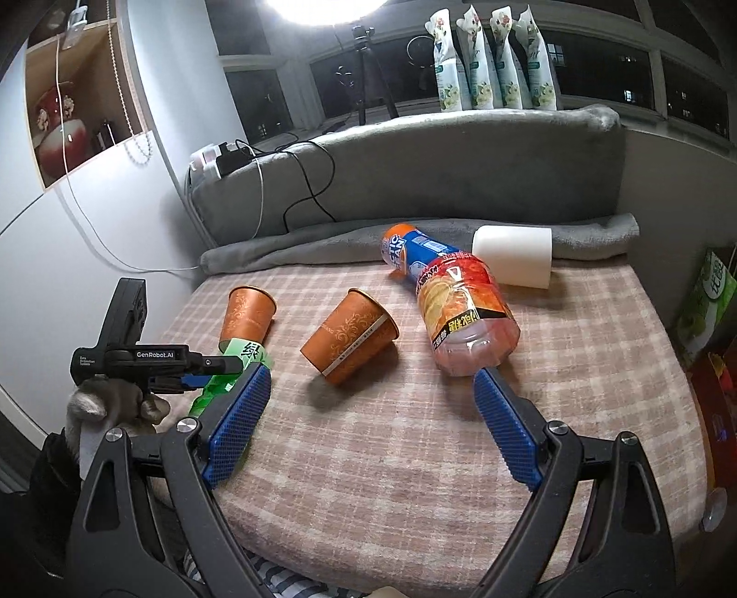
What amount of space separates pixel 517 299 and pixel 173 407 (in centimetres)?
46.9

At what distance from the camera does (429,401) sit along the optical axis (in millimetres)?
243

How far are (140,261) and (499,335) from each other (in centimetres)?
65.9

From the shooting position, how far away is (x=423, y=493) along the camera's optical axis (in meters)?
0.179

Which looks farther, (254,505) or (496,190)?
(496,190)

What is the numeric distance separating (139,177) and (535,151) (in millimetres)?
750

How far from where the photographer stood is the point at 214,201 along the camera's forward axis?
52.3cm

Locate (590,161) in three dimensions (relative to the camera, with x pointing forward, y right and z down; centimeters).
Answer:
(27.4, 31.6, -19.2)

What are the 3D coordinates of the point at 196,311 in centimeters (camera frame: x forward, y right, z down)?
(48.6, -33.7, 2.7)

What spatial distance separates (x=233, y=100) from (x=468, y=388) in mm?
1036

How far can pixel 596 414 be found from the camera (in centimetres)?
17.2

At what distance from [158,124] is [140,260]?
32.8 cm

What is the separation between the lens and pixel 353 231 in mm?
446

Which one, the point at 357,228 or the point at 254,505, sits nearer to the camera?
the point at 254,505

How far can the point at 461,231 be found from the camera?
0.368m

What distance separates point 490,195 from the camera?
1.214 ft

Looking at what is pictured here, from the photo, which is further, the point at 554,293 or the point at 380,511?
the point at 554,293

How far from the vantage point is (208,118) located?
574 mm

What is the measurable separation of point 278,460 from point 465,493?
0.168 meters

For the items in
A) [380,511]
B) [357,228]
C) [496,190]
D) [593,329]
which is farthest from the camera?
[357,228]

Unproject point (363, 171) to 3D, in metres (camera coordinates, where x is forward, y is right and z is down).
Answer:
(0.405, -0.007, -0.195)

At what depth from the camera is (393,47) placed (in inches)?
31.05

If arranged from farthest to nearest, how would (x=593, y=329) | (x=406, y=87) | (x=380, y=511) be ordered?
(x=406, y=87)
(x=593, y=329)
(x=380, y=511)
